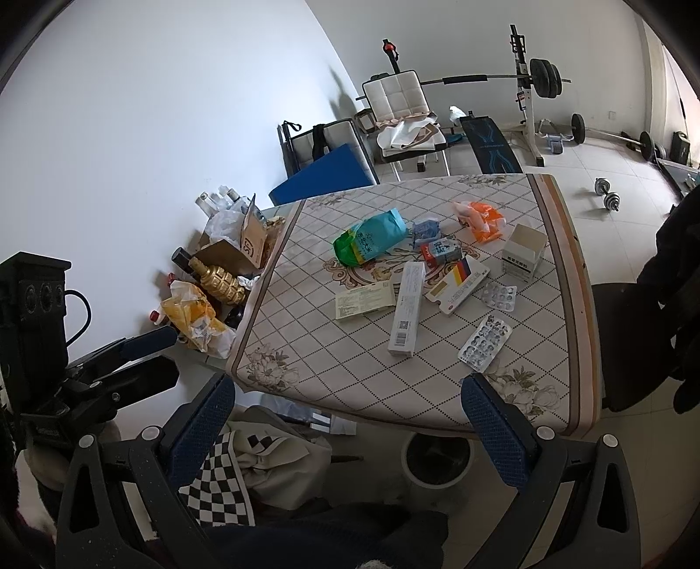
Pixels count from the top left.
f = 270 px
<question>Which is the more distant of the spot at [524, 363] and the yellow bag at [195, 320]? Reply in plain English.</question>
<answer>Of the spot at [524, 363] and the yellow bag at [195, 320], the one sitting further away is the yellow bag at [195, 320].</answer>
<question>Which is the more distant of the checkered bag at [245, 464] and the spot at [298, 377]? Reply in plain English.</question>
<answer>Of the checkered bag at [245, 464] and the spot at [298, 377], the one sitting further away is the checkered bag at [245, 464].</answer>
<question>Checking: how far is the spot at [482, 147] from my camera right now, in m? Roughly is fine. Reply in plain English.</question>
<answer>The spot at [482, 147] lies at roughly 1.55 m from the camera.</answer>
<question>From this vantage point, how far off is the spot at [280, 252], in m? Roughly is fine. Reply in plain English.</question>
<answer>The z-distance from the camera to the spot at [280, 252] is 0.87 m.</answer>
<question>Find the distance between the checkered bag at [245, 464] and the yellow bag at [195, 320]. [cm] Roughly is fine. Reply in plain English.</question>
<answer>The Euclidean distance from the checkered bag at [245, 464] to the yellow bag at [195, 320] measures 50 cm.</answer>
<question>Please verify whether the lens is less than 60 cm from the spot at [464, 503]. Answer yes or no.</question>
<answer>No</answer>
